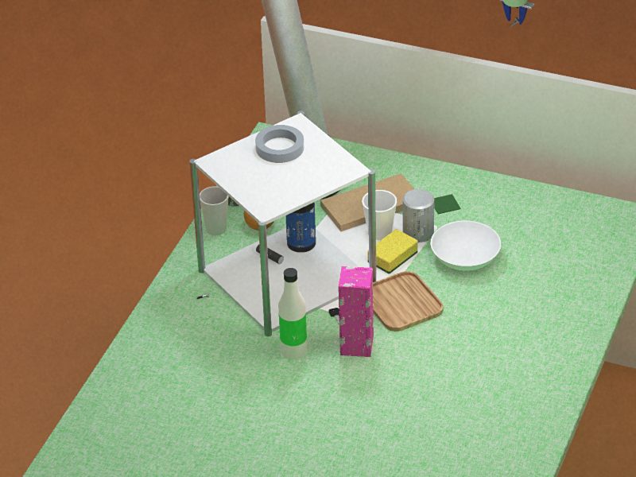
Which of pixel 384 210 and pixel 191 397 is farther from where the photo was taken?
pixel 384 210

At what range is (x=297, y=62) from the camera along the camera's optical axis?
4980mm

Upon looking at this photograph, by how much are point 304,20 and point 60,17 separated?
2.575ft

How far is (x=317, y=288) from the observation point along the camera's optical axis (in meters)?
4.972

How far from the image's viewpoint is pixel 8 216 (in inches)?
243.13

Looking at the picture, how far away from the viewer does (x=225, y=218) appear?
511.9cm

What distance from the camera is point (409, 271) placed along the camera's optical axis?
5005 millimetres

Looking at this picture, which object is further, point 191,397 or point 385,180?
point 385,180

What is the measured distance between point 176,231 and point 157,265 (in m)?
0.150

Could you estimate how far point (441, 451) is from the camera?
4575 millimetres

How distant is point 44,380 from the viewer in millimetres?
5653

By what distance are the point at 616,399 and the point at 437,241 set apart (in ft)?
2.620

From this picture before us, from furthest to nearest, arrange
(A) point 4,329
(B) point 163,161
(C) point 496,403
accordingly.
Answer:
(B) point 163,161, (A) point 4,329, (C) point 496,403

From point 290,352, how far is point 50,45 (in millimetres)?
2343

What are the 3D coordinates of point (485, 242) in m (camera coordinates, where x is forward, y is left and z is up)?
(5.069, -0.393, -0.010)

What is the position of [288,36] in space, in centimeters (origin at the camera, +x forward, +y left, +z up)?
(492.4, 6.6, 46.2)

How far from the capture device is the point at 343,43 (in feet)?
17.435
